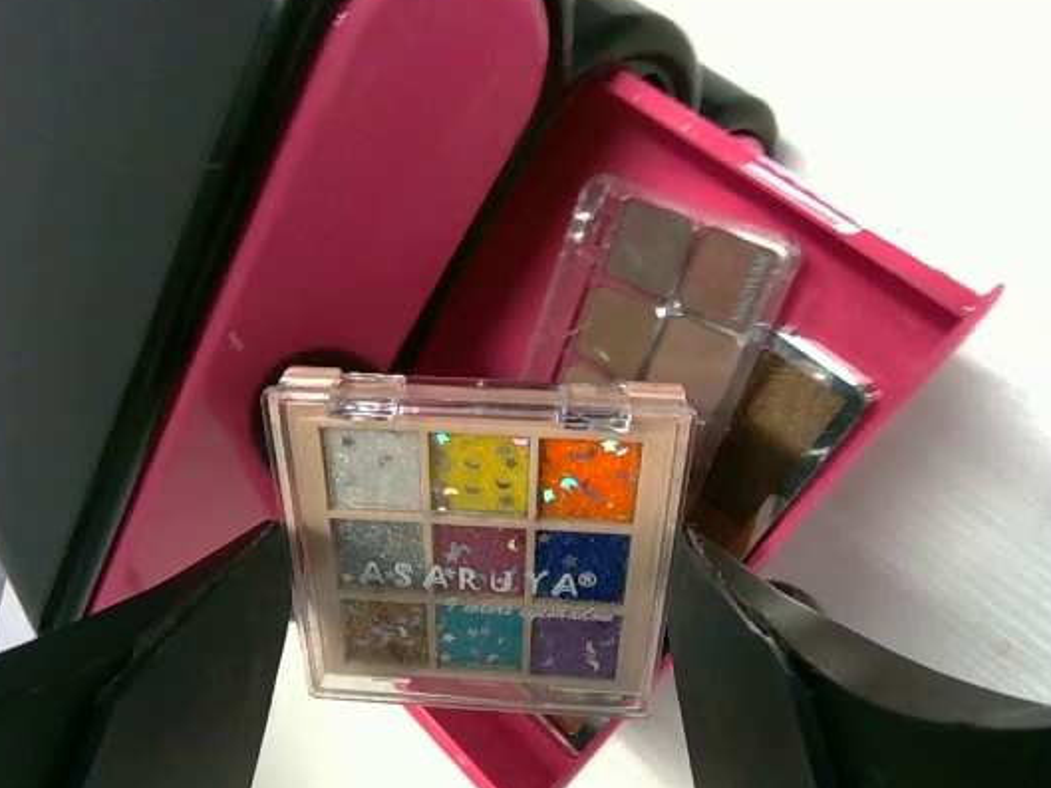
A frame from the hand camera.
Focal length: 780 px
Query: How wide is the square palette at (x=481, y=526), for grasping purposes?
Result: 7 cm
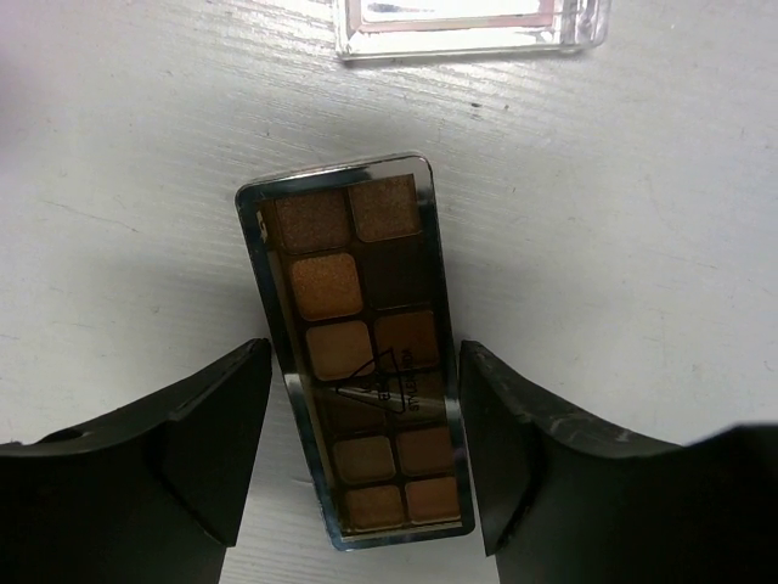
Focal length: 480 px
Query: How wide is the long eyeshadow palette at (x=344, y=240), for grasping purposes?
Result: 5 cm
